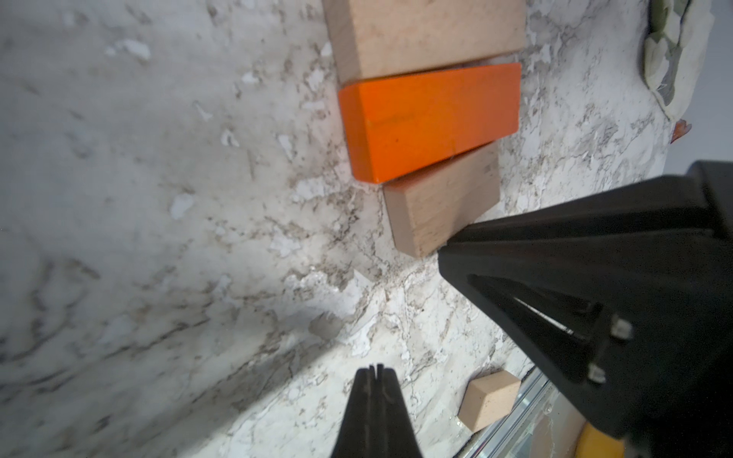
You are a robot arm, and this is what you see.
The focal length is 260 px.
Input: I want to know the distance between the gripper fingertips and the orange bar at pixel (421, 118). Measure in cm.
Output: about 9.0 cm
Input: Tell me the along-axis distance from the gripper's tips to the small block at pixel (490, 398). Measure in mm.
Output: about 51 mm
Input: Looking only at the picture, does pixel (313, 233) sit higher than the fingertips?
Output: yes
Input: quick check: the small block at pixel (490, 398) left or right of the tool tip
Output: right
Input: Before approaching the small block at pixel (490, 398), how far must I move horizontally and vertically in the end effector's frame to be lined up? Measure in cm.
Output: right: 8.6 cm / down: 9.3 cm
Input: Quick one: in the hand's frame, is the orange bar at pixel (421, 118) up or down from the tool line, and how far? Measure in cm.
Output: up: 8.1 cm
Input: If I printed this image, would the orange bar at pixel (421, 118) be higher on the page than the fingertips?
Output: yes
